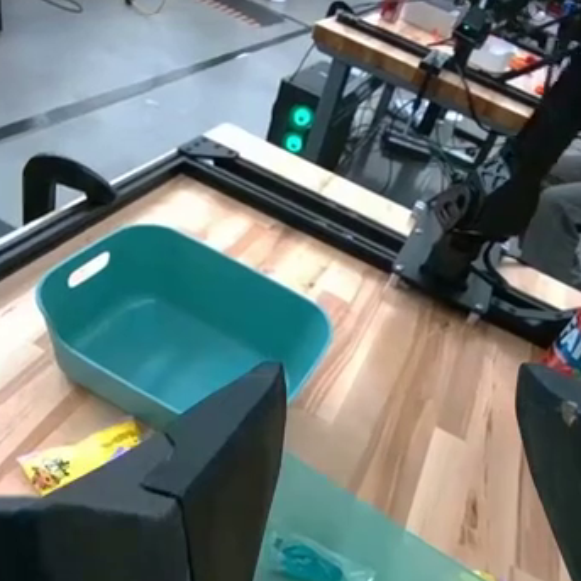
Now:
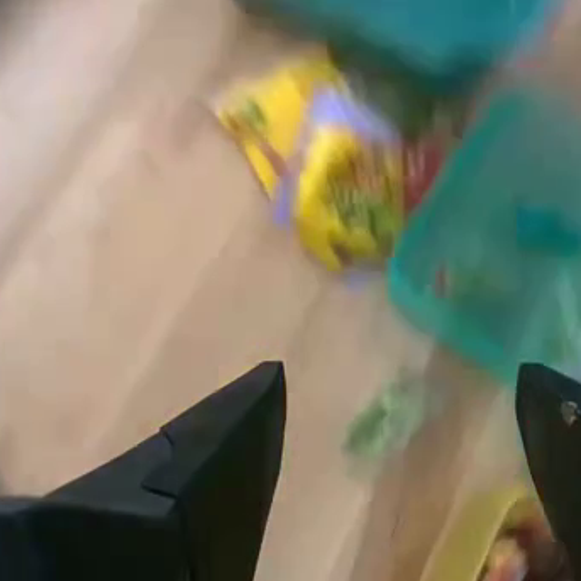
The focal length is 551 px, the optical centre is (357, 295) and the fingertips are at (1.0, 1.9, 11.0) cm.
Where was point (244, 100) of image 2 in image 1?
[52, 458]
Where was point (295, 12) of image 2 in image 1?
[112, 393]
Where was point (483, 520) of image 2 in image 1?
out of view
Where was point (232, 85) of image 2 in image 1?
[47, 447]
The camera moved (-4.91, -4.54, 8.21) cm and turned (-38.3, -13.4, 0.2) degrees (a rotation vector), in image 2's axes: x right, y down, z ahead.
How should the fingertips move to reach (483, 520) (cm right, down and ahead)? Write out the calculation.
In image 1: out of view, so can't triangulate
Depth ≈ 23.9 cm
Right of the camera = (x - centre x) × depth / focal length = (483 - 357) × 23.9 / 551 = 5.5 cm
Down from the camera = (y - centre y) × depth / focal length = (520 - 295) × 23.9 / 551 = 9.8 cm
From the fingertips = (right, down, depth) - fingertips = (5.5, 9.8, 23.9) - (1.0, 1.9, 11.0) = (4.5, 7.9, 12.9) cm
Between the fingers? no
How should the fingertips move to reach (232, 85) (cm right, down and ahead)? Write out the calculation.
In image 1: (47, 447)
Lens distortion: small, but the point shifts too little to triangulate reliably
Depth ≈ 31.9 cm
Right of the camera ≈ -7.3 cm
Down from the camera ≈ -12.3 cm
From the fingertips = (right, down, depth) - fingertips = (-7.3, -12.3, 31.9) - (1.0, 1.9, 11.0) = (-8.3, -14.2, 20.9) cm
Between the fingers? no
